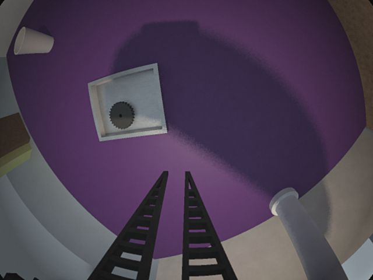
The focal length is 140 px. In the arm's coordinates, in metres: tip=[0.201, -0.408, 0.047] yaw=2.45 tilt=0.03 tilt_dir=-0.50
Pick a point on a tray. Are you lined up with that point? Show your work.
Tray: at (137, 97)
Spot straight below the gripper: (184, 132)
Gap right in the image: about -0.083 m
Gap up in the image: about 0.065 m
Image right, in the arm's axes = (cos(yaw), sin(yaw)) = (cos(2.45), sin(2.45)) = (-0.770, 0.638)
Image up, in the arm's axes = (-sin(yaw), cos(yaw)) = (-0.638, -0.770)
Move = gap right * image right + gap up * image up = -0.083 * (-0.770, 0.638) + 0.065 * (-0.638, -0.770) = (0.022, -0.103) m
Goal = tip + move = (0.201, -0.408) + (0.022, -0.103) = (0.223, -0.511) m
Length of the move = sqrt(0.022^2 + (-0.103)^2) = 0.105 m
Lined up (within 0.02 m)? 0.105 >= 0.02, so no
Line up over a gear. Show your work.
Gear: at (125, 113)
Spot straight below the gripper: (184, 132)
Gap right in the image: about -0.104 m
Gap up in the image: about 0.038 m
Image right, in the arm's axes = (cos(yaw), sin(yaw)) = (cos(2.45), sin(2.45)) = (-0.770, 0.638)
Image up, in the arm's axes = (-sin(yaw), cos(yaw)) = (-0.638, -0.770)
Move = gap right * image right + gap up * image up = -0.104 * (-0.770, 0.638) + 0.038 * (-0.638, -0.770) = (0.056, -0.096) m
Goal = tip + move = (0.201, -0.408) + (0.056, -0.096) = (0.257, -0.504) m
Length of the move = sqrt(0.056^2 + (-0.096)^2) = 0.111 m
Lined up already (within 0.02 m)? 0.111 >= 0.02, so no
